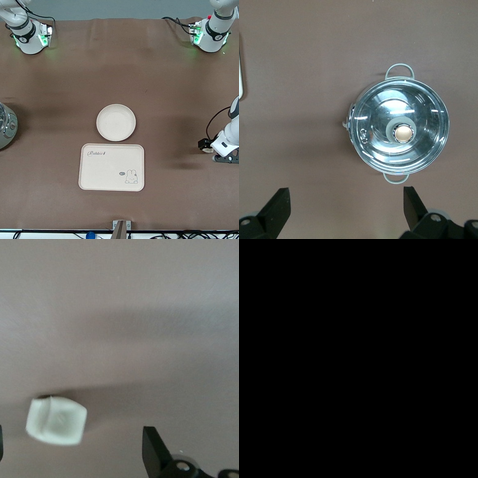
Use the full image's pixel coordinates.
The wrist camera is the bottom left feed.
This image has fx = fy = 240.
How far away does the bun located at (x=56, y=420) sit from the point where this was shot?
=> About 23.9 centimetres from the camera.
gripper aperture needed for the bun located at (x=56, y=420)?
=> Probably around 5.7 centimetres.
